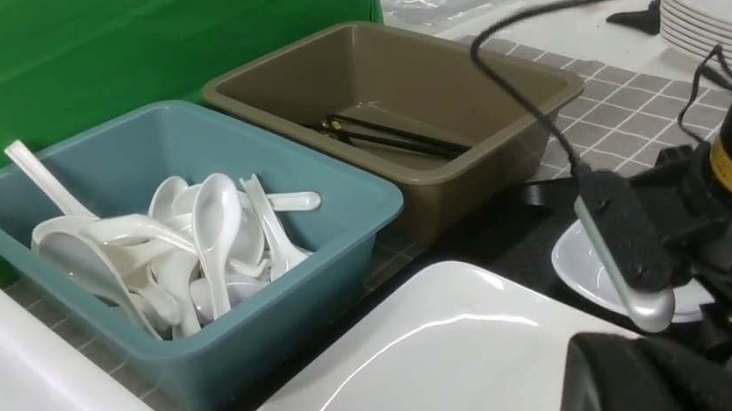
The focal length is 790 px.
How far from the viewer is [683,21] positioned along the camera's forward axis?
902 millimetres

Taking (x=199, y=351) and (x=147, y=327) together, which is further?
(x=147, y=327)

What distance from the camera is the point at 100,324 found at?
469 mm

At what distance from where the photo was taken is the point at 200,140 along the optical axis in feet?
2.27

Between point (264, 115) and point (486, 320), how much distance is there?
264 millimetres

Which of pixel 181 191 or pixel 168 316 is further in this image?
pixel 181 191

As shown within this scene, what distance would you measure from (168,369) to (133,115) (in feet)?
1.00

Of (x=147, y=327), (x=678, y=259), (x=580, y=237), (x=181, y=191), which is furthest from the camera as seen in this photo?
(x=181, y=191)

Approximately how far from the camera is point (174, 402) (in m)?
0.54

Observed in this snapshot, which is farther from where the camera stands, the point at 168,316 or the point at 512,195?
the point at 512,195

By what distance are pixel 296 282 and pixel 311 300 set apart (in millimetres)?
52

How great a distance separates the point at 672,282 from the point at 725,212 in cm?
4.5

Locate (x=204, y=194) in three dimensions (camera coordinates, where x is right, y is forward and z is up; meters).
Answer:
(-0.121, 0.588, 0.008)

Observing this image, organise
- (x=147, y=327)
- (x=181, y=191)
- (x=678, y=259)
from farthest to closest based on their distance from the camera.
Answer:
1. (x=181, y=191)
2. (x=147, y=327)
3. (x=678, y=259)

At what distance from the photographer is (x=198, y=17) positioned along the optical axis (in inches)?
28.68

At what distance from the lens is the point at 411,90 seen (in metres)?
0.83

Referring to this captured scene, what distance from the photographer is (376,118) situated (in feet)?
2.80

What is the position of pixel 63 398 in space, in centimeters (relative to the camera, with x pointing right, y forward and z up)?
(-13.6, 35.5, -8.7)

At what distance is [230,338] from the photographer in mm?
486

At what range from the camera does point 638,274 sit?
1.393 ft

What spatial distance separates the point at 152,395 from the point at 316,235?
0.17m

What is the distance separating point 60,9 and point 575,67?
0.58 meters

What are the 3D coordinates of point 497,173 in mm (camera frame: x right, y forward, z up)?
(110, 673, 27)
